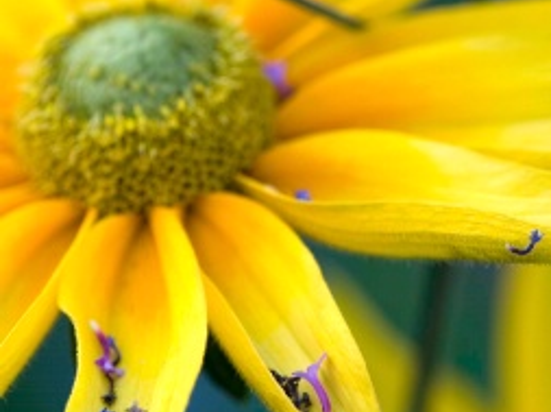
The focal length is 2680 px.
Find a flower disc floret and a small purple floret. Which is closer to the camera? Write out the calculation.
Flower disc floret: at (144, 110), depth: about 22.9 cm
Small purple floret: at (319, 393), depth: about 20.1 cm
Depths: 20.1 < 22.9
Answer: small purple floret
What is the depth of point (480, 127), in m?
0.228
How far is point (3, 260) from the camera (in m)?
0.217
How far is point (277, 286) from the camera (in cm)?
21.3
